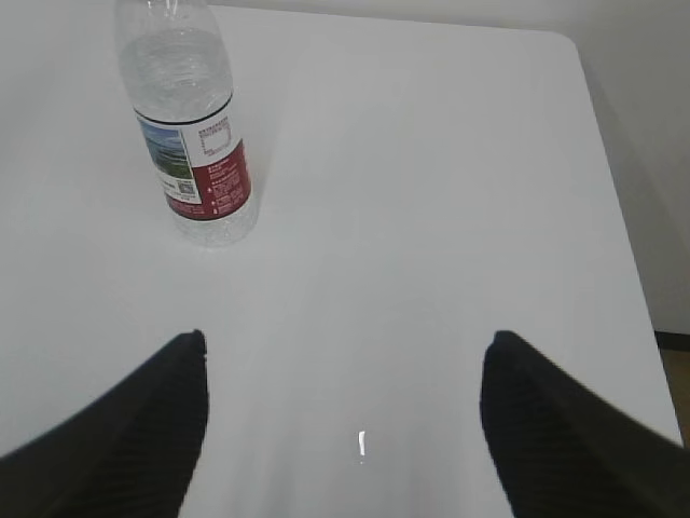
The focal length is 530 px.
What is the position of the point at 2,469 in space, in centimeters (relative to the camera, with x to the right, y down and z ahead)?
(-4.5, 3.0, 6.9)

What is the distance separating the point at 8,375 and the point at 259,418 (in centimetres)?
16.6

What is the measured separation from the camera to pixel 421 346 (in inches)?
14.37

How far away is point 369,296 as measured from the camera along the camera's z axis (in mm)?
388

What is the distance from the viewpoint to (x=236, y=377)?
1.143 ft

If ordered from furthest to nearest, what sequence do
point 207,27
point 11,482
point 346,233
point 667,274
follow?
point 667,274 → point 346,233 → point 207,27 → point 11,482

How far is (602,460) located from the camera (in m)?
0.073

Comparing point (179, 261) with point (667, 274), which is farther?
point (667, 274)

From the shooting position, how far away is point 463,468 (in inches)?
12.51

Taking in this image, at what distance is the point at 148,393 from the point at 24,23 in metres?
0.640

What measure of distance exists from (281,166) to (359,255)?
116 mm

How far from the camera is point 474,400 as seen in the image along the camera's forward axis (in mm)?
342

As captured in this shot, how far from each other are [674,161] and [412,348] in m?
0.541

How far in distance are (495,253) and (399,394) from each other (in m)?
0.141

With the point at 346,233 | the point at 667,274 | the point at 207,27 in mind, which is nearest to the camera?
the point at 207,27

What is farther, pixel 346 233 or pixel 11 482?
pixel 346 233

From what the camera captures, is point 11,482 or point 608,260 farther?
point 608,260

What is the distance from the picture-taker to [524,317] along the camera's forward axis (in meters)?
0.381

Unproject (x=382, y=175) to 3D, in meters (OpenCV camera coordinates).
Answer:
(0.031, -0.056, 0.463)

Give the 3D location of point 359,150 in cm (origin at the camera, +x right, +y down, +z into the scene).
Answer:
(1.1, -8.1, 48.0)

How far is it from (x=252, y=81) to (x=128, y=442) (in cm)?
49.6

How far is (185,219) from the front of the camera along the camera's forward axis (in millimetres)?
386

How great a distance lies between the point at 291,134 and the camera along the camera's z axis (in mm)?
490
